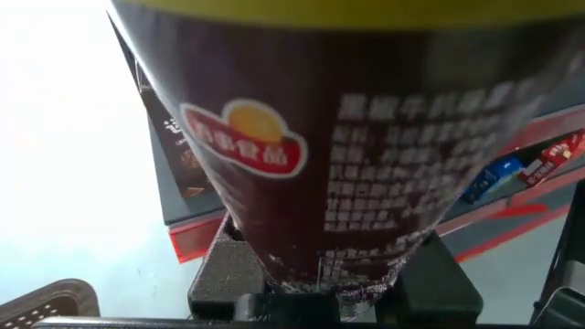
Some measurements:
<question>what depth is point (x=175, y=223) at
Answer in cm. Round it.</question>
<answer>Measured from the camera, point (x=175, y=223) is 30 cm away.</answer>
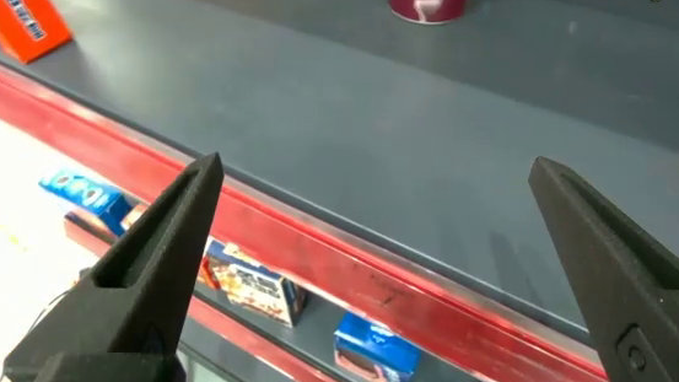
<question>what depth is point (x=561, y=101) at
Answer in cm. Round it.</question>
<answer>Measured from the camera, point (x=561, y=101) is 28 cm away.</answer>
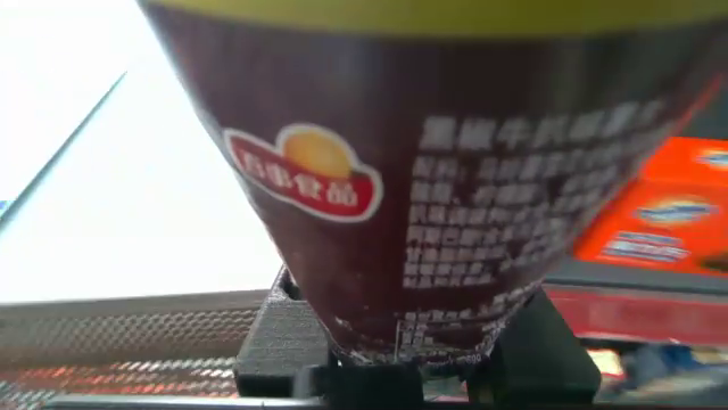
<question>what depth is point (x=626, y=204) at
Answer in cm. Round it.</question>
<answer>Measured from the camera, point (x=626, y=204) is 25 cm away.</answer>
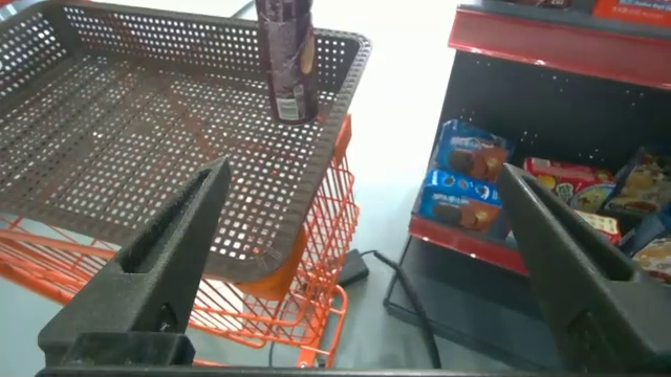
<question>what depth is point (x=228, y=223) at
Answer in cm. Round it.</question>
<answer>Measured from the camera, point (x=228, y=223) is 36 cm away.</answer>
